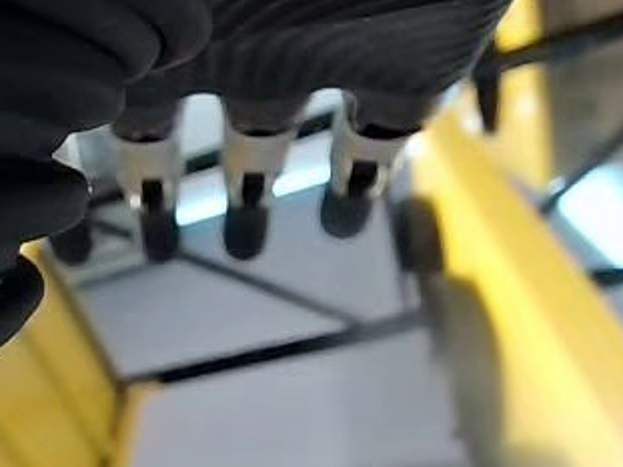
sensor-to-spot at (29, 131) distance - 2.3 inches
estimated depth of the spot at (359, 63) - 4.3 inches
distant one of the spot at (107, 107), the spot at (313, 37) - The spot at (313, 37)
nearer the camera, the spot at (181, 51) or the spot at (265, 123) - The spot at (181, 51)
distance from camera to the spot at (457, 63) - 4.8 inches
3D distance between the spot at (107, 107) and the spot at (181, 51) - 0.4 inches
